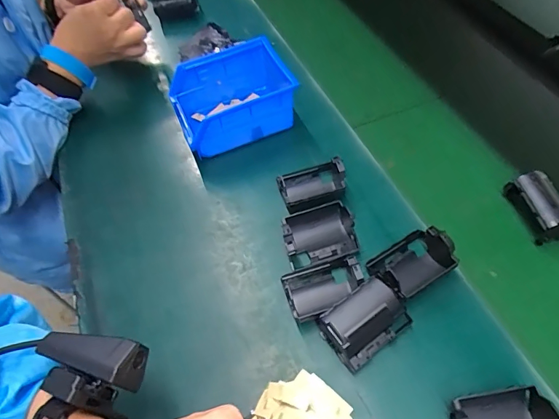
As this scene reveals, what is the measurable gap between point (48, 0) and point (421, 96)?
0.599 metres

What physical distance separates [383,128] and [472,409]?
0.320 meters

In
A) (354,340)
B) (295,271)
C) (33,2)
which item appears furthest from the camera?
(33,2)

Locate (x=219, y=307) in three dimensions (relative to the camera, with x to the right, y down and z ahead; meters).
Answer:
(-0.059, 0.095, 0.396)

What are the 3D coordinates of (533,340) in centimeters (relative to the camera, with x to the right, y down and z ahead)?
(22.9, 11.8, 37.1)

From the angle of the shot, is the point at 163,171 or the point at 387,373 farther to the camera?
the point at 163,171

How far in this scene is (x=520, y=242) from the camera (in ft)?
1.406

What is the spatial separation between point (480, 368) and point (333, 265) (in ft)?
0.492

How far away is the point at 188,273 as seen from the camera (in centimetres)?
42.2

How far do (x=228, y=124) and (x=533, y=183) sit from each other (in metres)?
0.325

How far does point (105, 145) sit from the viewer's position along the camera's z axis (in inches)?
21.78

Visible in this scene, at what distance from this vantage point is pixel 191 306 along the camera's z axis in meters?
0.399

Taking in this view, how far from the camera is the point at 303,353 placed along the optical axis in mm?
363

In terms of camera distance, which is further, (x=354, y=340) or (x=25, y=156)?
(x=25, y=156)

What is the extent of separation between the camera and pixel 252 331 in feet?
1.238

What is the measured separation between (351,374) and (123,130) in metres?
0.437

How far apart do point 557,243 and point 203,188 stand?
0.383m

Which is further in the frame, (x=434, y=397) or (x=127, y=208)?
(x=127, y=208)

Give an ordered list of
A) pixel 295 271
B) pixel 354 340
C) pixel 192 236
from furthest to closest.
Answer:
1. pixel 192 236
2. pixel 295 271
3. pixel 354 340

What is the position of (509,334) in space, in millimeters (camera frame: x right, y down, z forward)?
(203, 111, 362)

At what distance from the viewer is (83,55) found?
535 millimetres

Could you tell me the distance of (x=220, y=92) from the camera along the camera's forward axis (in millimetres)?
536

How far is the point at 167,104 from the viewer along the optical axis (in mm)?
586
